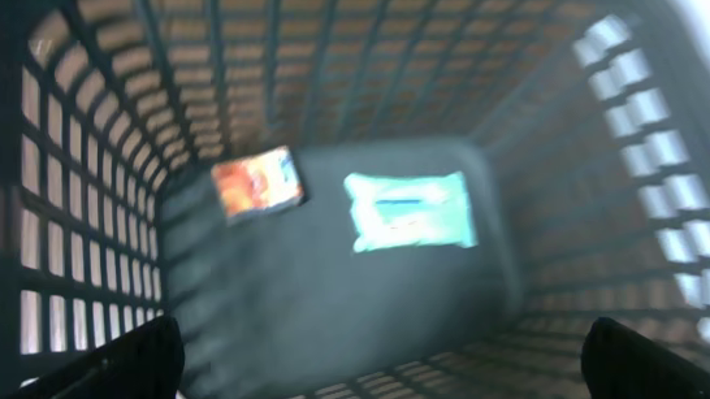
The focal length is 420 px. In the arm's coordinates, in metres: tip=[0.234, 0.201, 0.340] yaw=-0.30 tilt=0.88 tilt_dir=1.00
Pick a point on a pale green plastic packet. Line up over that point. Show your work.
Pale green plastic packet: at (410, 211)
Spot straight below the gripper: (270, 352)
Error right in the picture ≈ 0.126 m
Error up in the picture ≈ 0.140 m
Picture right, in the arm's axes = (cos(yaw), sin(yaw)) = (cos(-0.30), sin(-0.30)) = (0.955, -0.296)
Picture up, in the arm's axes = (-sin(yaw), cos(yaw)) = (0.296, 0.955)
Move = error right × picture right + error up × picture up = 0.126 × (0.955, -0.296) + 0.140 × (0.296, 0.955) = (0.162, 0.096) m
New position = tip + move = (0.234, 0.201) + (0.162, 0.096) = (0.396, 0.297) m
Distance to move = √(0.162² + 0.096²) = 0.188 m
Lined up before moving (within 0.02 m)? 0.188 ≥ 0.02, so no
